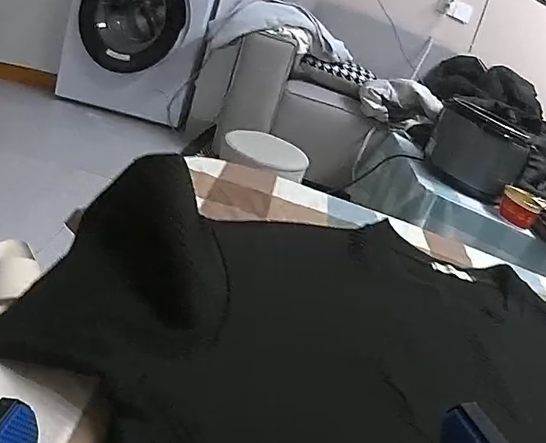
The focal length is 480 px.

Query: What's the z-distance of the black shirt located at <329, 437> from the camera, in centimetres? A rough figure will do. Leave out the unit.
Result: 28
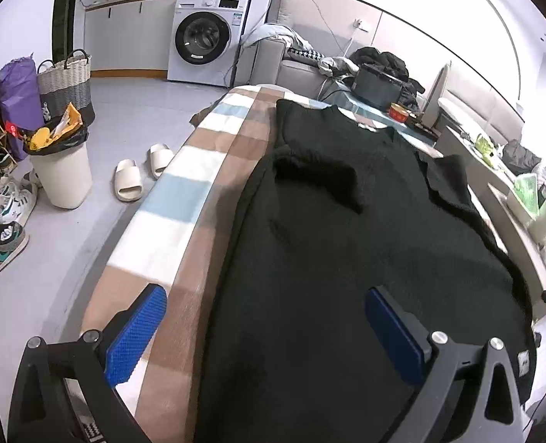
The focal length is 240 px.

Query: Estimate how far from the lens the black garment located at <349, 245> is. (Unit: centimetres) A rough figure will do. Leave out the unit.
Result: 24
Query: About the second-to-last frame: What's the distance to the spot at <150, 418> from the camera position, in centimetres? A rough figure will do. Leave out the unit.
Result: 25
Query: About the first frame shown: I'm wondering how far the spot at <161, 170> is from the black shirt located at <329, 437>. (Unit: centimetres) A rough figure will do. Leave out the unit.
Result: 26
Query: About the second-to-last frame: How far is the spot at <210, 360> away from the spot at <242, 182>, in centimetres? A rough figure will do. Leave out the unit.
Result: 35
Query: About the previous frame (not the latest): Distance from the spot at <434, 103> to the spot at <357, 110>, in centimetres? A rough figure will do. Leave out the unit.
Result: 32
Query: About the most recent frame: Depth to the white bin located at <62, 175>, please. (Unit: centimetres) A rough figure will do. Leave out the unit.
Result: 61
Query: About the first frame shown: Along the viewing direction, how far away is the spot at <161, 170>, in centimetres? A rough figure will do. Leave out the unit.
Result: 41
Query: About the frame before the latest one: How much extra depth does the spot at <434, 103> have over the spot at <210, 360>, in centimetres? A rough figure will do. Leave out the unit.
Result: 153
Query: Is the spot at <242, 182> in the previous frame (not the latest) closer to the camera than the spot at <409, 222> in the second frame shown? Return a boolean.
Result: false
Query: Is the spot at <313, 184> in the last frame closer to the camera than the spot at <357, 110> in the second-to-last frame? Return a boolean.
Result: true
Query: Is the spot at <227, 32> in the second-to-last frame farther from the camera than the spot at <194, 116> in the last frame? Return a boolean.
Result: true
